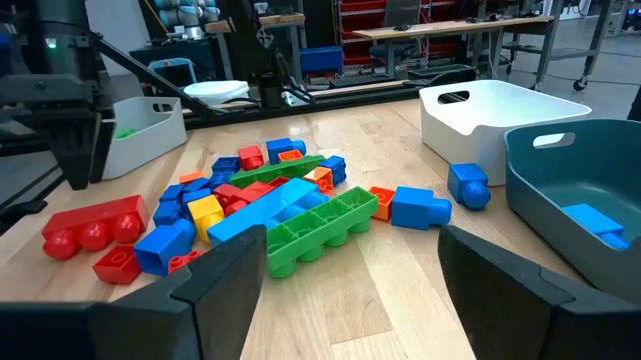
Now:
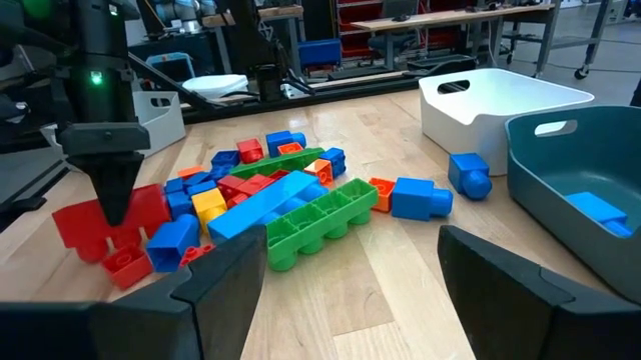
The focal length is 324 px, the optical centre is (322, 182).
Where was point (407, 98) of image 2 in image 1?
[407, 107]
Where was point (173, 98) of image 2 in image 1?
[176, 104]
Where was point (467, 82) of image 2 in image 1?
[466, 93]
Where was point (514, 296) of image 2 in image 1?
on the gripper
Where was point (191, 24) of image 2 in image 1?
[194, 30]
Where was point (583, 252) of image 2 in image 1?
[580, 264]
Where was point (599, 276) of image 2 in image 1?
[596, 288]
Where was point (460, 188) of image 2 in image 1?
[459, 198]
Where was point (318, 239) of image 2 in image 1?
[318, 247]
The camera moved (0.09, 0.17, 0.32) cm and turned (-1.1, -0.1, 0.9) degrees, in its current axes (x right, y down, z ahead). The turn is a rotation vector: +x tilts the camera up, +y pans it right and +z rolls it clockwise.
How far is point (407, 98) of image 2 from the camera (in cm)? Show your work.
In image 1: (407, 107)
Lens distortion: small
Without the rotation = (407, 107) rotated by (1.1, 0.1, -0.9) degrees = (407, 99)
Disparity in y = 99 − 98 = 1 px, too small to triangulate
Depth ≈ 70.7 cm
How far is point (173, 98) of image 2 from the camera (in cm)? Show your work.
In image 1: (176, 104)
Lens distortion: small
Without the rotation = (176, 104) rotated by (1.1, 0.1, -0.9) degrees = (175, 100)
Disparity in x = 175 − 173 = 2 px, too small to triangulate
Depth ≈ 61.6 cm
